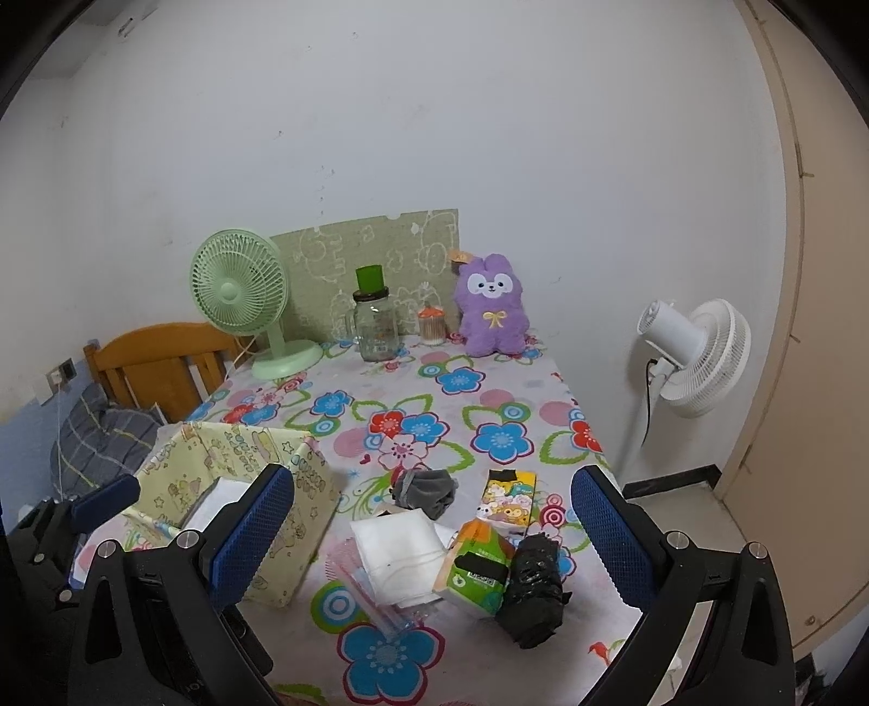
Prompt: How much jaw opening does the purple plush rabbit require? A rough figure will do.
Response: 12 centimetres

Prompt: Say the depth of the white folded cloth. A rough figure will do.
Response: 25 centimetres

Prompt: I need to know which is nearer the camera, the purple plush rabbit or the crumpled black bag.
Response: the crumpled black bag

Prompt: Work out whether the orange-and-green tissue pack or the cartoon-printed packet is the more distant one.
Response: the cartoon-printed packet

Prompt: Which one is more in the foreground, the grey bunched sock or the green desk fan?
Response: the grey bunched sock

Prompt: Determine the distance from the green desk fan seen at x=242, y=294 to the cartoon-printed packet seen at x=511, y=503. A rough figure will do.
Response: 55 centimetres

